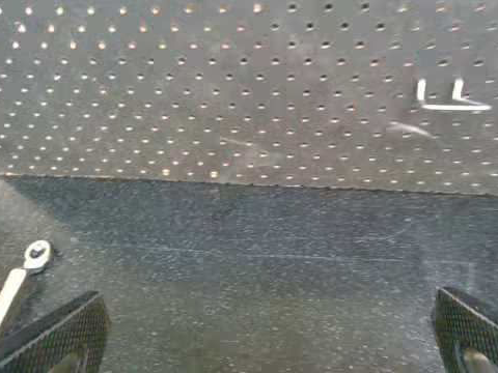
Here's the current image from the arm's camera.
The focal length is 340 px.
(1) Horizontally in the photo, is the path from the pegboard seen at x=241, y=92 to the wrench seen at x=3, y=312 to the right or to the left?
[1] left [2] right
Solution: 1
(2) Moving 10 centimeters along the pointing direction, do the gripper's fingertips undershoot the pegboard seen at x=241, y=92?
[1] Yes [2] No
Solution: 1
